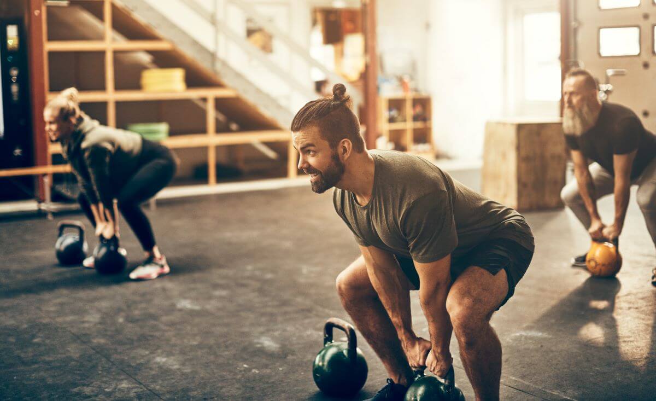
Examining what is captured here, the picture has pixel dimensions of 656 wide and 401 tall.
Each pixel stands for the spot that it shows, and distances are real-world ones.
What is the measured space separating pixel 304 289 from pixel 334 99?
230 centimetres

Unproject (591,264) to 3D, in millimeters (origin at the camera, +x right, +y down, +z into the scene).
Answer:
(1465, 356, 4492)

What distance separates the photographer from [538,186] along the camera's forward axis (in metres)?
6.80

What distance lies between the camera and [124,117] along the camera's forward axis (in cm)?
924

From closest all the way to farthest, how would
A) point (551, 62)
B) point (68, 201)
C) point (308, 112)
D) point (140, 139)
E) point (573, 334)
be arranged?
point (308, 112), point (573, 334), point (140, 139), point (68, 201), point (551, 62)

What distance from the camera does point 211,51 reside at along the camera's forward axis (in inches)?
339

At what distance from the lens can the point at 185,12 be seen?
30.3 ft

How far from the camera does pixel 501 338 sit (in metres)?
3.51

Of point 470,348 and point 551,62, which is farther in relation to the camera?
point 551,62

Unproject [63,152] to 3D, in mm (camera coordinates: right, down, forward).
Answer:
(-1500, -273, 4582)

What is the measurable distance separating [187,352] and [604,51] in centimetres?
609

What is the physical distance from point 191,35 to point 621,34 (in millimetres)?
4398

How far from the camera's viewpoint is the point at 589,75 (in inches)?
162

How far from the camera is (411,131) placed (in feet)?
34.3

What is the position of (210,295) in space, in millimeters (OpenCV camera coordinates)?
(-638, 517, 4391)

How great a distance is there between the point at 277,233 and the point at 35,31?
3.41m

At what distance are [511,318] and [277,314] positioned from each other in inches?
44.3

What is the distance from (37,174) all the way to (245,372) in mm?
5154

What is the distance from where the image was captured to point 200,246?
5.73 m

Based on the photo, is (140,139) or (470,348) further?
(140,139)

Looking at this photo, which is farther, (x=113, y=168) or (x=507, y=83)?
(x=507, y=83)

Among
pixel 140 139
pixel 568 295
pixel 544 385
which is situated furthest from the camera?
pixel 140 139

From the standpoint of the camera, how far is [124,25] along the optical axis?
8570 mm
